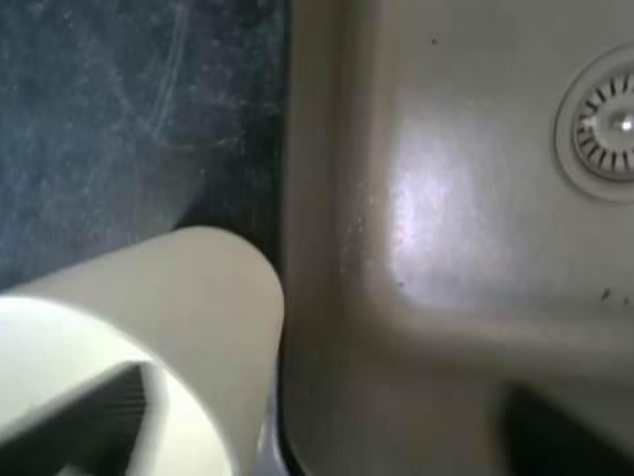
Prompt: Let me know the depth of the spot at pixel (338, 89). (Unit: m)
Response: 0.147 m.

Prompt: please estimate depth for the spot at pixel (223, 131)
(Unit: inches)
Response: 6.1 in.

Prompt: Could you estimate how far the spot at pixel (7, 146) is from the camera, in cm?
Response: 16.5 cm.

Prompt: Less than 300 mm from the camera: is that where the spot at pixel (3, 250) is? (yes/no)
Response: Yes.

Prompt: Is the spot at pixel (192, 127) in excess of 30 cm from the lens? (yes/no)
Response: No.

